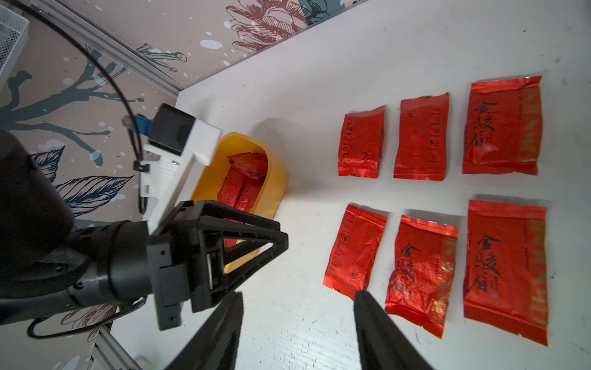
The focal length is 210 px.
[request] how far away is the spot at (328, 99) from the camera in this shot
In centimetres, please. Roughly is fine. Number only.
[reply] 36
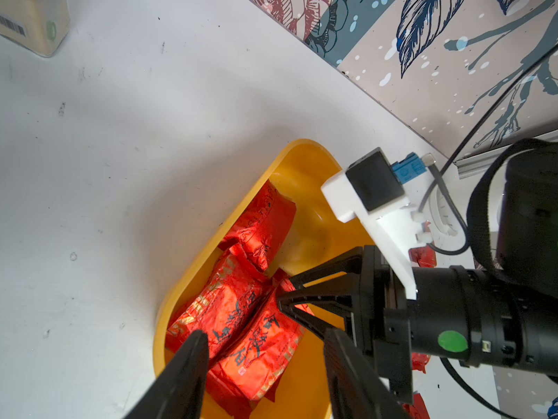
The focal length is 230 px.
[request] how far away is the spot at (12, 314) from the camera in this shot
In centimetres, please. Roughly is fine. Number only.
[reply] 14
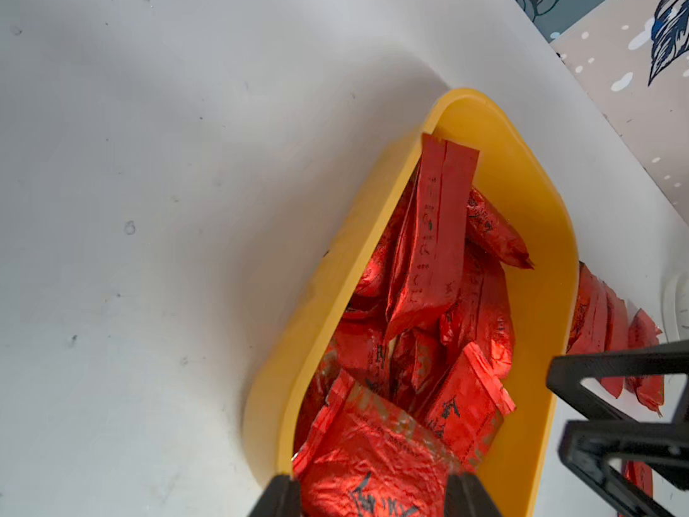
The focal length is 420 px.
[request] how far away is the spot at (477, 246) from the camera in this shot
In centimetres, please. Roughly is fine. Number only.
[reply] 28
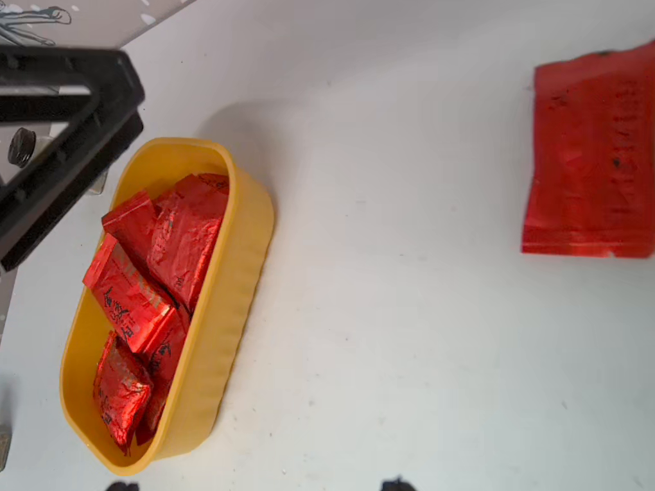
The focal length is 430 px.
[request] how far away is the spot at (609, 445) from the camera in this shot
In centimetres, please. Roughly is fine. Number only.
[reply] 22
